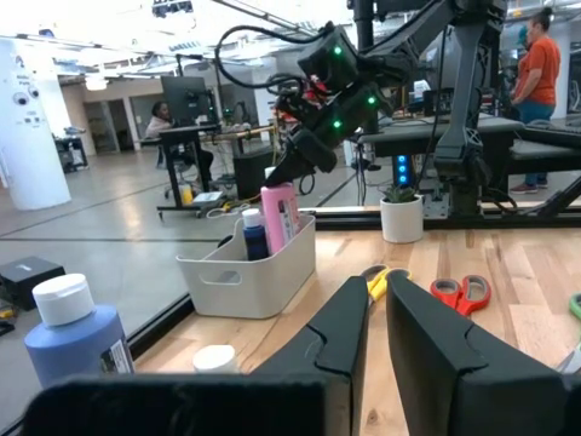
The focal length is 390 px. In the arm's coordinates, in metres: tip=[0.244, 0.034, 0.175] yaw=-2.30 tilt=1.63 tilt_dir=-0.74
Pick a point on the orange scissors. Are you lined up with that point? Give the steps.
Orange scissors: pixel (466, 296)
Where the gripper would land, going straight down: below the picture
Gap right in the picture ≈ 0.122 m
Gap up in the picture ≈ 0.337 m
Picture right, in the arm's axes = (cos(yaw), sin(yaw)) = (cos(-2.30), sin(-2.30)) = (-0.666, -0.746)
Picture up, in the arm's axes = (-sin(yaw), cos(yaw)) = (0.746, -0.666)
Move = gap right × picture right + gap up × picture up = 0.122 × (-0.666, -0.746) + 0.337 × (0.746, -0.666) = (0.170, -0.315) m
New position = tip + move = (0.244, 0.034) + (0.170, -0.315) = (0.414, -0.281) m
Distance to move = √(0.170² + (-0.315)²) = 0.358 m
Lined up (within 0.02 m)? 0.358 ≥ 0.02, so no
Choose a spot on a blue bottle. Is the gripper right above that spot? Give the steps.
Blue bottle: pixel (76, 343)
Where the gripper would land, going straight down: below the picture
Gap right in the picture ≈ -0.173 m
Gap up in the picture ≈ 0.096 m
Picture right, in the arm's axes = (cos(yaw), sin(yaw)) = (cos(-2.30), sin(-2.30)) = (-0.666, -0.746)
Picture up, in the arm's axes = (-sin(yaw), cos(yaw)) = (0.746, -0.666)
Move = gap right × picture right + gap up × picture up = -0.173 × (-0.666, -0.746) + 0.096 × (0.746, -0.666) = (0.187, 0.065) m
New position = tip + move = (0.244, 0.034) + (0.187, 0.065) = (0.431, 0.099) m
Distance to move = √(0.187² + 0.065²) = 0.198 m
Lined up (within 0.02 m)? 0.198 ≥ 0.02, so no
